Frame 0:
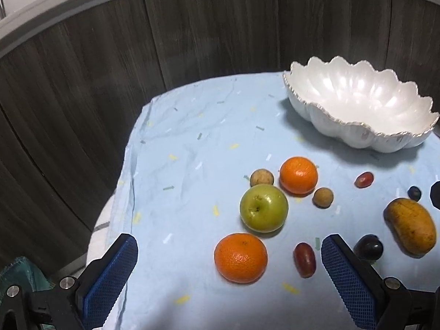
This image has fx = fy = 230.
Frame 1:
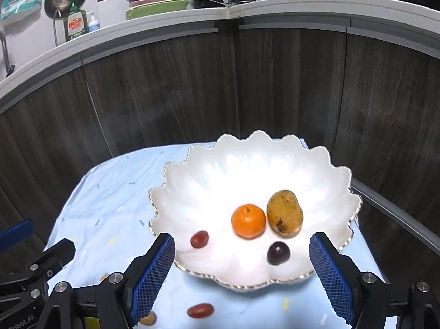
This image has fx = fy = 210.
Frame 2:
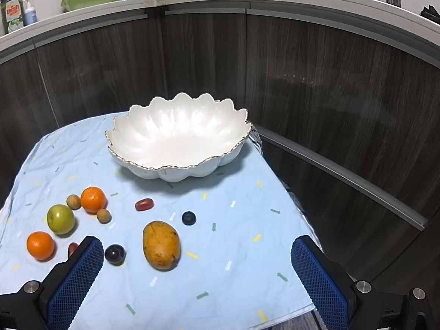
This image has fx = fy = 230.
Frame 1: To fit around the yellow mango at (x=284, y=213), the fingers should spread 4.7cm.
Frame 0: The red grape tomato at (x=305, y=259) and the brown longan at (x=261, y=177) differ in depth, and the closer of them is the red grape tomato.
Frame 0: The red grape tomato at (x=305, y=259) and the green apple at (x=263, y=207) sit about 6.2cm from each other.
